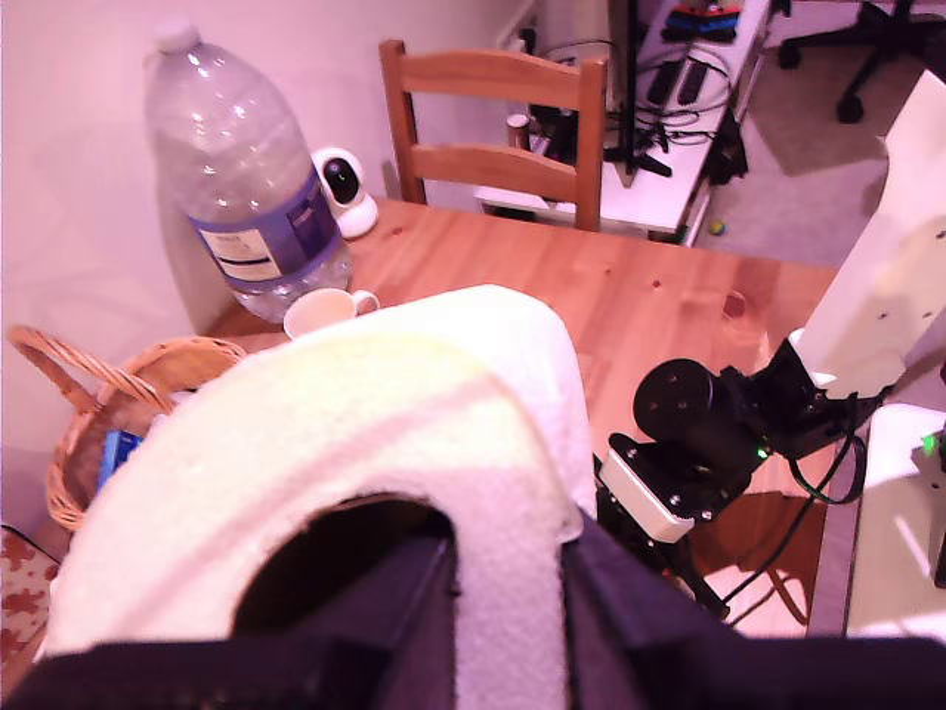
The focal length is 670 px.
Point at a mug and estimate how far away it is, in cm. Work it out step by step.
Position in the image: (322, 306)
Opposite edges: (284, 321), (369, 291)
Span in the image = sqrt((369 - 284)^2 + (321 - 291)^2) = 90 px
Real span ≈ 10.2 cm
Distance = focal length * real span / span in the image = 670 * 10.2 / 90 = 75.9 cm
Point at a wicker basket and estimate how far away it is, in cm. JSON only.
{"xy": [136, 391], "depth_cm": 51.7}
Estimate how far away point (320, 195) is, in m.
0.770
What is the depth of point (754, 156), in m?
2.026
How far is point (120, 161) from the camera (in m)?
0.702
